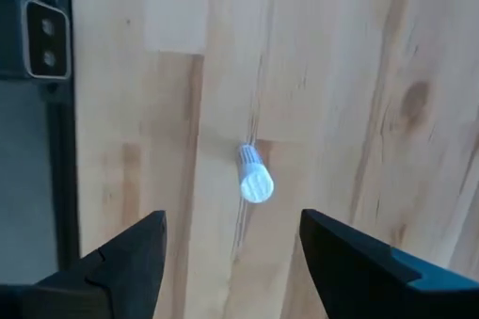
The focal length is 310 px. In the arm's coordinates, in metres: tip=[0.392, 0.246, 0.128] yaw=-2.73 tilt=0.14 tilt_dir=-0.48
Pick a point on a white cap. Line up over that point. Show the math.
White cap: pixel (256, 183)
Spot straight below the gripper: (238, 172)
Gap right in the picture ≈ 0.009 m
Gap up in the picture ≈ -0.004 m
Picture right, in the arm's axes = (cos(yaw), sin(yaw)) = (cos(-2.73), sin(-2.73)) = (-0.916, -0.400)
Picture up, in the arm's axes = (-sin(yaw), cos(yaw)) = (0.400, -0.916)
Move = gap right × picture right + gap up × picture up = 0.009 × (-0.916, -0.400) + (-0.004) × (0.400, -0.916) = (-0.010, 0.000) m
Target = tip + move = (0.392, 0.246) + (-0.010, 0.000) = (0.382, 0.246) m
Distance to move = √((-0.010)² + 0.000²) = 0.010 m
Lined up before the move (within 0.02 m)? 0.010 < 0.02, so yes
